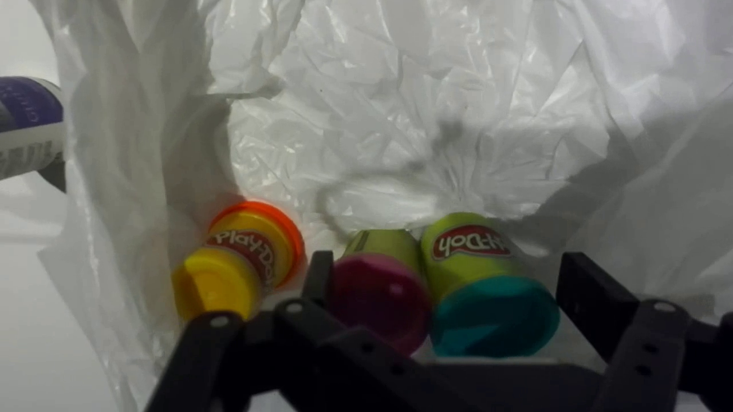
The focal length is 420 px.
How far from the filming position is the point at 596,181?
19.1 centimetres

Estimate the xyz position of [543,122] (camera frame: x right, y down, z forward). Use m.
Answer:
(0.078, -0.039, 0.187)

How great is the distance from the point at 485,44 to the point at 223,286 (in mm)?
152

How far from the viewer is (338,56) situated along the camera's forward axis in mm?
190

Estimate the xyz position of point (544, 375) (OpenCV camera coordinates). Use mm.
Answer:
(38, 36, 92)

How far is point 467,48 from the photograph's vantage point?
18.1cm

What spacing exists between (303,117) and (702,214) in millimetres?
172

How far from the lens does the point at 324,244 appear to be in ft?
0.751

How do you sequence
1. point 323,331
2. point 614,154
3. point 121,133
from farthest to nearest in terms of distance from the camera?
point 614,154, point 121,133, point 323,331

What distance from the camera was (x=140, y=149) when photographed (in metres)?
0.164

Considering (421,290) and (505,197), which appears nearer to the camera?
(421,290)

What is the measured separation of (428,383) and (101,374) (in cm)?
30.6

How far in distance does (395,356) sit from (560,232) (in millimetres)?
147

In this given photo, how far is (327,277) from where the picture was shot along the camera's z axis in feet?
0.442

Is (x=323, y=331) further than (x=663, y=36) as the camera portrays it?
No

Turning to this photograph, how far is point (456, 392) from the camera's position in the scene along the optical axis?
0.249 feet

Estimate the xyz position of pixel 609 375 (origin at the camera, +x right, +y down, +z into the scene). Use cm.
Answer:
(4.7, 3.2, 8.2)

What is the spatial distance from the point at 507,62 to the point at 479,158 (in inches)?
1.71

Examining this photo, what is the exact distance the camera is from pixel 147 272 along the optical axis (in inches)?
6.35

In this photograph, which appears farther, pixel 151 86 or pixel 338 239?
pixel 338 239

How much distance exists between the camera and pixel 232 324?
106mm

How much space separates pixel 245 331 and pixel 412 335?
0.080 m

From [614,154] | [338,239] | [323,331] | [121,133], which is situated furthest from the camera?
[338,239]
